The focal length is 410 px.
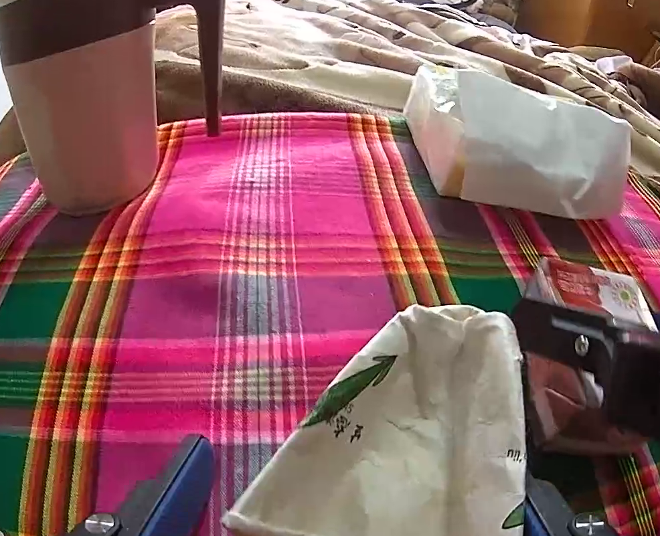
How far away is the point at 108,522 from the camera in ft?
0.213

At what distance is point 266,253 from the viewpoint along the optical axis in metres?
0.181

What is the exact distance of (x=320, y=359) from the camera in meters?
0.143

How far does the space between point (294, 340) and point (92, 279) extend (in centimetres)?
9.5

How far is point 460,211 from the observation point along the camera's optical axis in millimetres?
221

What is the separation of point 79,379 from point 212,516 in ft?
0.230

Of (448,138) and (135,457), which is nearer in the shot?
(135,457)

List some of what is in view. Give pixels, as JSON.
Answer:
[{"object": "brown lid", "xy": [77, 13]}]

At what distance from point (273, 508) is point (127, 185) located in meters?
0.177

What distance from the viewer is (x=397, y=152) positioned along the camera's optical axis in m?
0.256

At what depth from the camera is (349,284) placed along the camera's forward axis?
172 millimetres

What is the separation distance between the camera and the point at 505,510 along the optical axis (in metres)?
0.075

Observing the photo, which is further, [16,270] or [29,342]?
[16,270]

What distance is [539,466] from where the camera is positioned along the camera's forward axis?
11.9cm

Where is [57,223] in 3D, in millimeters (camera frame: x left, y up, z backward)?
(144, 29, -185)

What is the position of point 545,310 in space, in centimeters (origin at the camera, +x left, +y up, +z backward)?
(-7.1, -1.2, -12.3)

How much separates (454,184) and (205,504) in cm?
18.7

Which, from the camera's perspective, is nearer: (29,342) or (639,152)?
(29,342)
